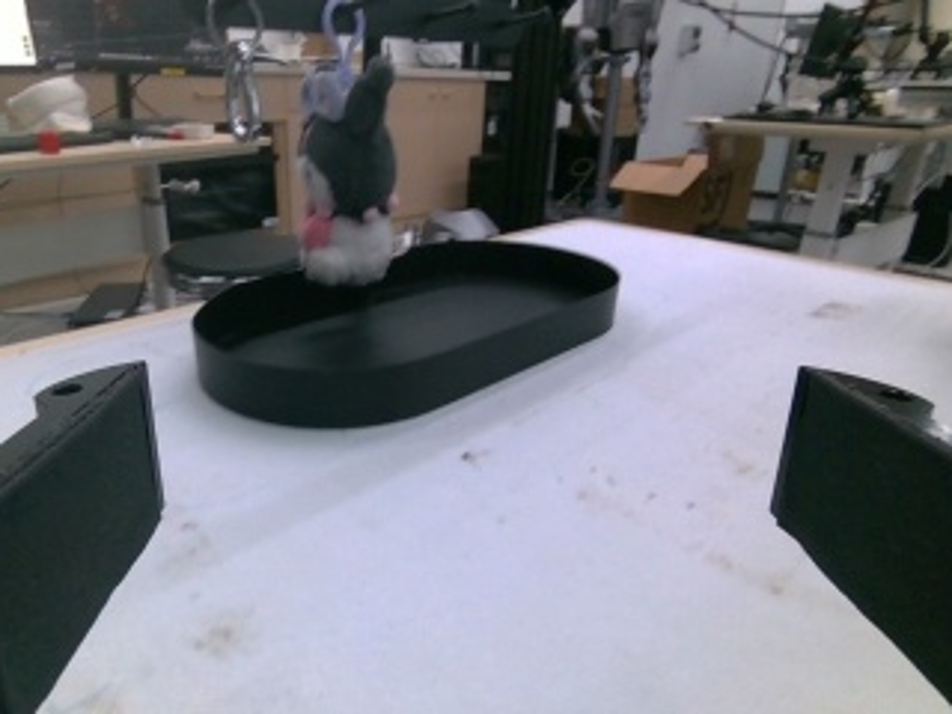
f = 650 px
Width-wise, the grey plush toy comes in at 5.2 cm.
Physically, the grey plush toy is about 10.6 cm in length.
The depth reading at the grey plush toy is 35.2 cm.
